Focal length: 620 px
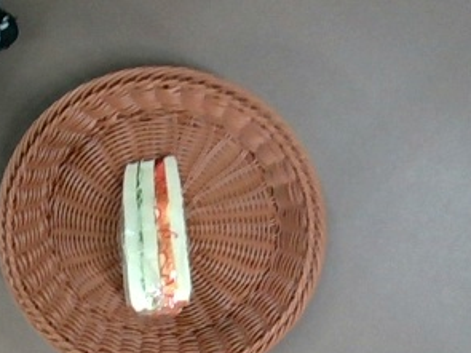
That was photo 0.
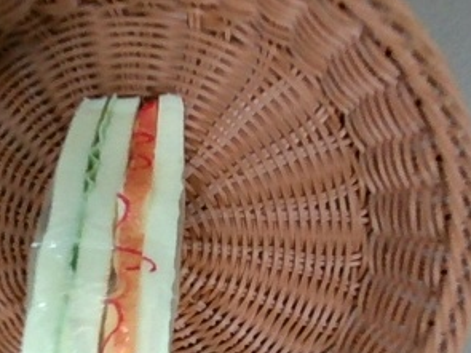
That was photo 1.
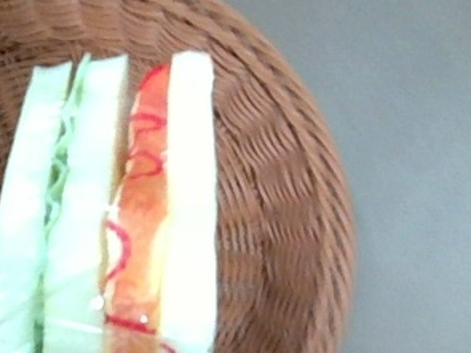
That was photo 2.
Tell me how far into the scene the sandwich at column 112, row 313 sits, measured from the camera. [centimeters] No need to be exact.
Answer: 11 cm
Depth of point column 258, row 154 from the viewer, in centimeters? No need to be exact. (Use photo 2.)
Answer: 33 cm
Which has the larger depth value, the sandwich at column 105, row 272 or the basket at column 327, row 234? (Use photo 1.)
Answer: The basket
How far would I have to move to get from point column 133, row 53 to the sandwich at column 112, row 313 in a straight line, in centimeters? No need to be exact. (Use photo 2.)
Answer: 23 cm
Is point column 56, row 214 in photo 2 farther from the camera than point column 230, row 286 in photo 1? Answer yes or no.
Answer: No
